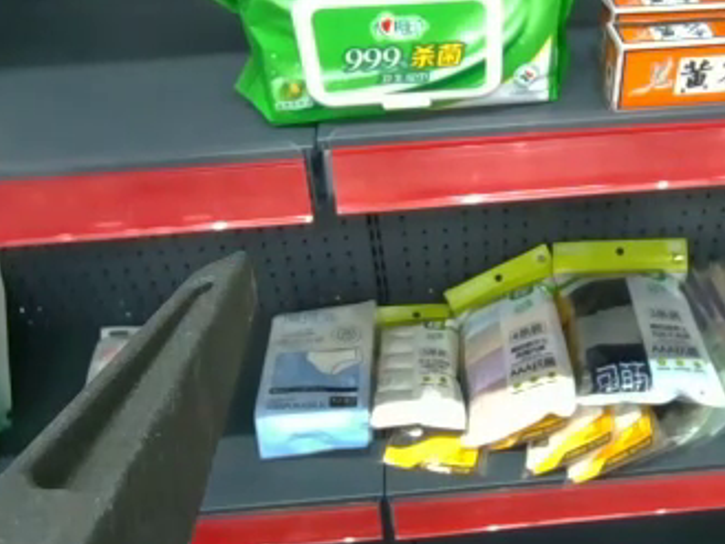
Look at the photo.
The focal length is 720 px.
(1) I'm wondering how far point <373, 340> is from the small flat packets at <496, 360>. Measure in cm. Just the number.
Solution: 14.9
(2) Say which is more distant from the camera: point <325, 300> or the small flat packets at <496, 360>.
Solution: point <325, 300>
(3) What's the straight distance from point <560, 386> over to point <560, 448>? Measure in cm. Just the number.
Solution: 6.3
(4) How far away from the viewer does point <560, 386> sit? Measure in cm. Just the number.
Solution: 70.3
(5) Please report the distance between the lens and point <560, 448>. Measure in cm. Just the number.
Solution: 70.6
